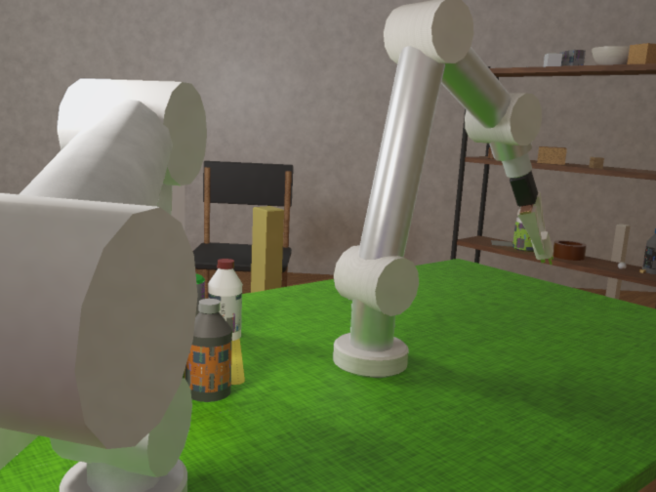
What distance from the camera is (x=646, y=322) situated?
1.362 meters

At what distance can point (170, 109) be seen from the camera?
539mm

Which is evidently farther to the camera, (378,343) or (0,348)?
(378,343)

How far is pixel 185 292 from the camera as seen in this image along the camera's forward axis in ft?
0.915

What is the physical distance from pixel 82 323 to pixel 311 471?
0.573 metres

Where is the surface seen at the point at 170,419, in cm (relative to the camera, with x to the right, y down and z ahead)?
(-15.5, 17.0, 59.9)

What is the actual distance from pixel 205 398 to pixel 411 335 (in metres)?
0.470

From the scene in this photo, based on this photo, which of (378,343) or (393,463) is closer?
(393,463)

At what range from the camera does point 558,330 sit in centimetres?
127.6

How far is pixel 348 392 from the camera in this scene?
3.055ft

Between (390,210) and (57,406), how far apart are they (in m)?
0.796

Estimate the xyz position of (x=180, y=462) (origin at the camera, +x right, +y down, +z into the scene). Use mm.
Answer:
(-160, 233, 658)

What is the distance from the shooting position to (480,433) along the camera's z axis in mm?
834

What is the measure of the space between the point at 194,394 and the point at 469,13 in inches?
27.79

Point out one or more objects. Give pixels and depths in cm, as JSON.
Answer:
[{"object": "bottle", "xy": [227, 295], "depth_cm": 108.9}]

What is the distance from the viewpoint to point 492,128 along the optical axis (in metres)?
1.150

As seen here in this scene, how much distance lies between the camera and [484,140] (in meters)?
1.192

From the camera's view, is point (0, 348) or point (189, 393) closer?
point (0, 348)
